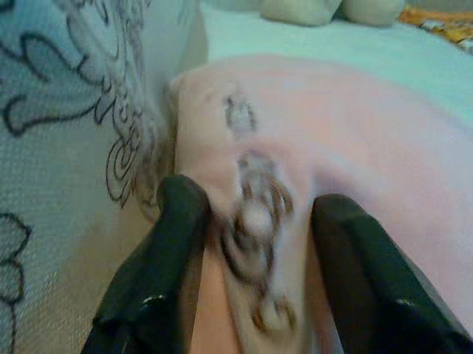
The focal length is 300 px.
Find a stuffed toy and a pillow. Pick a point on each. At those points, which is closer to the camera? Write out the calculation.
Stuffed toy: at (309, 12), depth ≈ 88.4 cm
Pillow: at (278, 132), depth ≈ 12.1 cm
Compare the depths: 12.1 < 88.4
Answer: pillow
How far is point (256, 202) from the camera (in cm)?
8.9
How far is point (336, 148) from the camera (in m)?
0.116
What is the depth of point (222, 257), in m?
0.086
